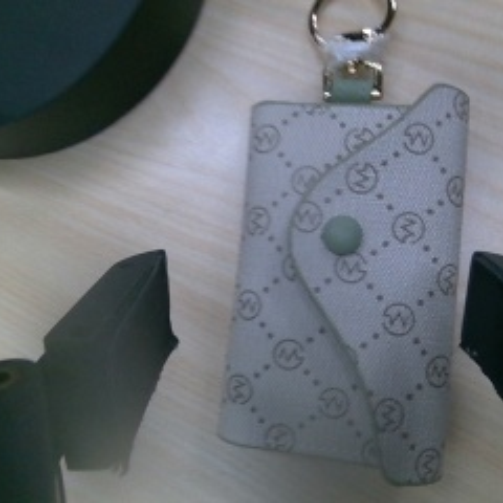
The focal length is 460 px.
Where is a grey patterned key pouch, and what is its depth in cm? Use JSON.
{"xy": [351, 292], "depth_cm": 11.9}
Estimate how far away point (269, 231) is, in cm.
13.0
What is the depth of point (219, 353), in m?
0.151
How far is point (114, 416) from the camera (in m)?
0.069
